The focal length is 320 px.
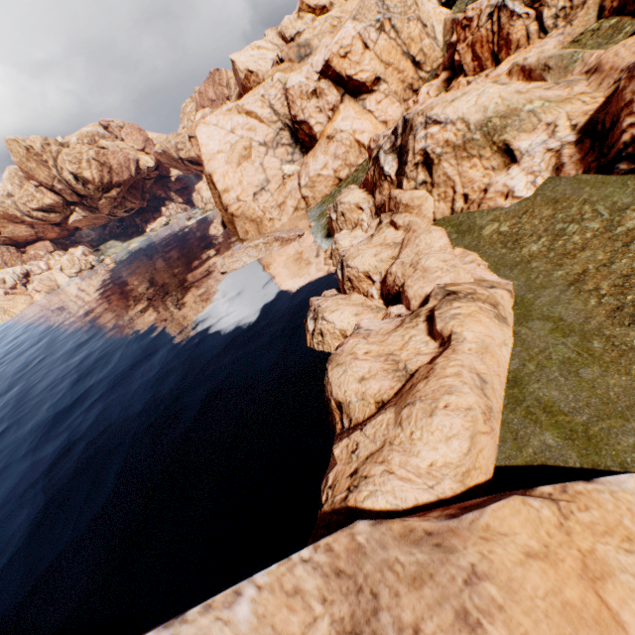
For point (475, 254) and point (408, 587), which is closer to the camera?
point (408, 587)

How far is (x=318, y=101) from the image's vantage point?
53.0 meters

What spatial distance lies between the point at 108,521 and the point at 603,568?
21542mm

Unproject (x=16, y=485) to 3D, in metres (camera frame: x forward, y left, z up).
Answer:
(24.27, 23.01, -12.85)

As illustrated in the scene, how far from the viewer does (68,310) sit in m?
74.8

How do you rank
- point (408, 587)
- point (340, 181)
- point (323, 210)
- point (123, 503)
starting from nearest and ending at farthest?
point (408, 587)
point (123, 503)
point (323, 210)
point (340, 181)

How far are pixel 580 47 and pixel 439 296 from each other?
3197 centimetres

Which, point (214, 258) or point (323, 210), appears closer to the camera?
point (323, 210)

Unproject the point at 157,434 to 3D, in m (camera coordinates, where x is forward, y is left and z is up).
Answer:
(22.00, 11.10, -8.08)

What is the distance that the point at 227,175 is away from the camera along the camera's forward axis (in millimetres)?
57281

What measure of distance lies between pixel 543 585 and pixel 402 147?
28.4 m

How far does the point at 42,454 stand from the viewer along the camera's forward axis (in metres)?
26.3

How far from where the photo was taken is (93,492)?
20.0 m

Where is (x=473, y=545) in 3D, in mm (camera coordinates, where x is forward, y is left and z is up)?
(5770, -2840, -4138)

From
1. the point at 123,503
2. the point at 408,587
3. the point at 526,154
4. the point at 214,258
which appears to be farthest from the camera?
the point at 214,258

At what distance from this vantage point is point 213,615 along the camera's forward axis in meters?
6.05

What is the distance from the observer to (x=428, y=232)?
19.8 meters

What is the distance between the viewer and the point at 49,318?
76.4 meters

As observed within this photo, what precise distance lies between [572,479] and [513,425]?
2.32 m

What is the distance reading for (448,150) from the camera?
2250cm

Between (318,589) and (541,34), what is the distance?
51794 mm

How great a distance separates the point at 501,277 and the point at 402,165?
44.7 feet

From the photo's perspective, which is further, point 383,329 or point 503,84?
point 503,84
